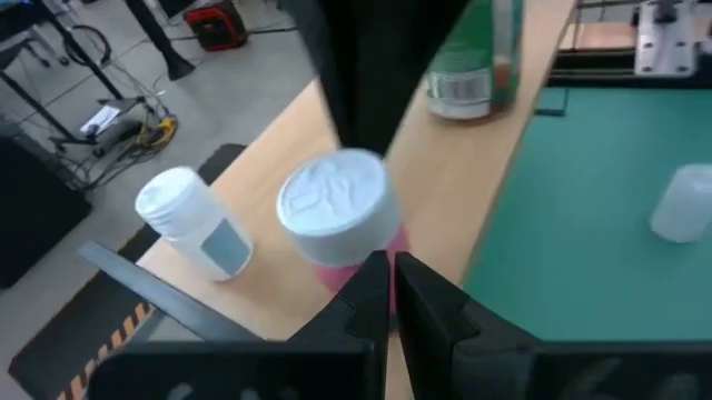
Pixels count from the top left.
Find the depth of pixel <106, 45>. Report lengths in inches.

96 in

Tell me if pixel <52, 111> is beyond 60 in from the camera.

yes

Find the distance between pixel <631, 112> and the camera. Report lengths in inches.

16 in

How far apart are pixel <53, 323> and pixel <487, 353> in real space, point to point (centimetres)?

223 cm

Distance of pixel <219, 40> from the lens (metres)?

3.31 m

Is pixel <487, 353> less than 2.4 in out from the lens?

yes

